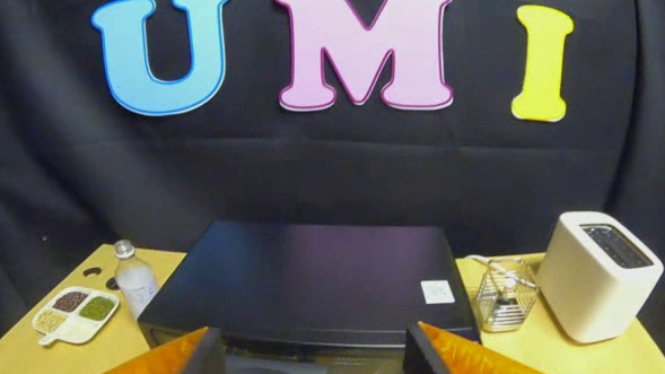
**Question:** How far is the black toaster oven near (304, 283) from where the picture was taken, in inches?
**Answer:** 14.0 in.

**Question:** Which would the camera see as farther away: the spot at pixel (181, 243) or the small bottle near (134, 278)?
**Answer:** The spot at pixel (181, 243).

**Question:** From the camera's viewpoint, is the white toaster near (597, 292) closer in than the spot at pixel (252, 53)? Write 1 for yes and 0 for no.
**Answer:** 1

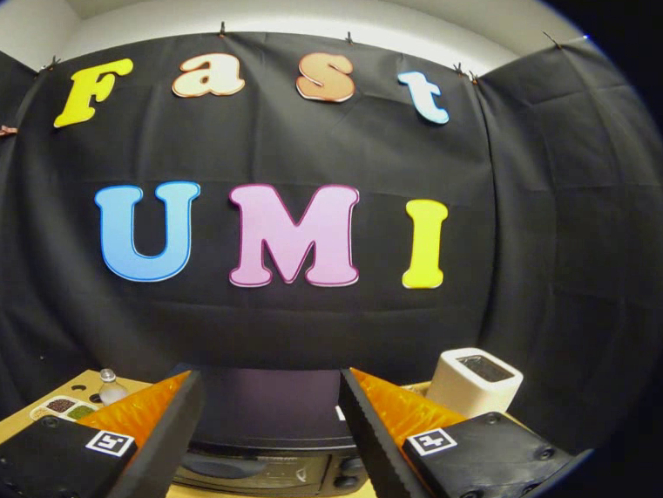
**Question:** How far is the small seasoning tray near (64, 408) from where the picture was taken, in inches?
**Answer:** 11.8 in.

**Question:** Which would the camera see as farther away: the spot at pixel (104, 196) or the white container near (476, 381)?
**Answer:** The spot at pixel (104, 196).

**Question:** From the camera's viewpoint, is the spot at pixel (94, 224) closer in than the spot at pixel (158, 403)? Write 1 for yes and 0 for no.
**Answer:** 0

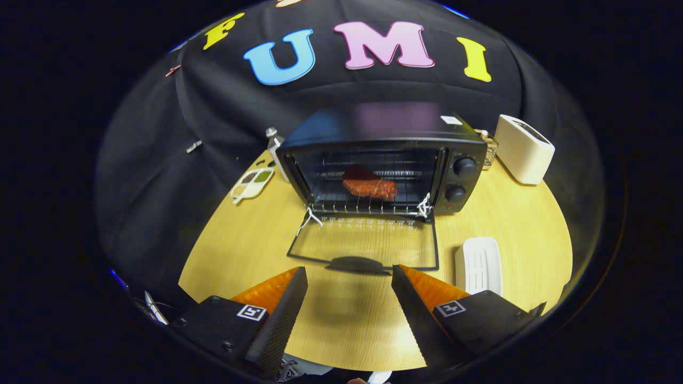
**Question:** How far is the small divided dish near (252, 184) from where the picture was taken, in inches?
**Answer:** 19.5 in.

**Question:** Which would the camera see as farther away: the bottle near (274, 143) or the spot at pixel (322, 288)?
**Answer:** The bottle near (274, 143).

**Question:** From the camera's viewpoint, is the dark handle near (355, 264) closer in than the wooden table near (256, 240)? Write 1 for yes and 0 for no.
**Answer:** 1

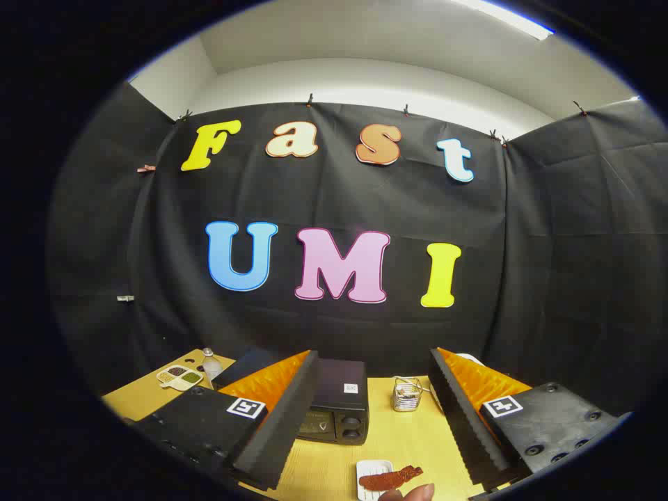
**Question:** How far is the spot at pixel (411, 123) from where the picture was taken, in inches?
**Answer:** 35.2 in.

